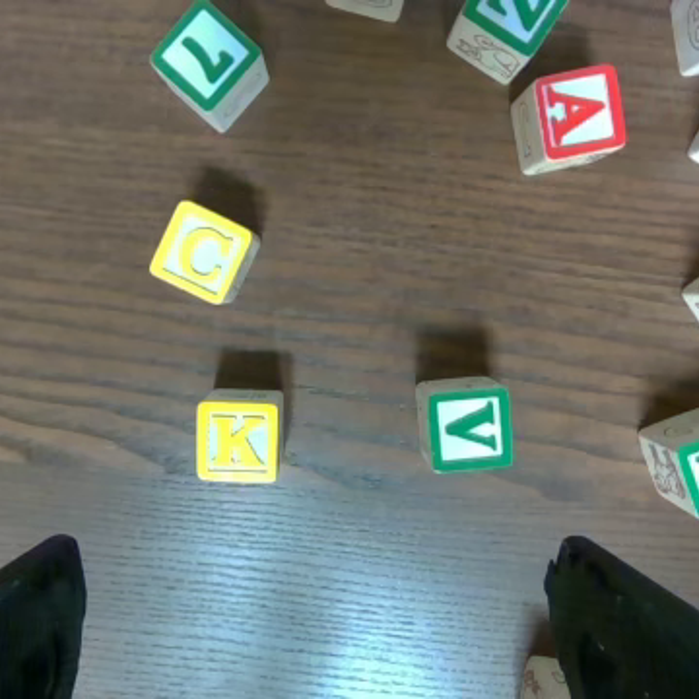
- Determine the physical width of the yellow cube at pixel <204, 253>. Measure in meters. Round it.
= 0.03
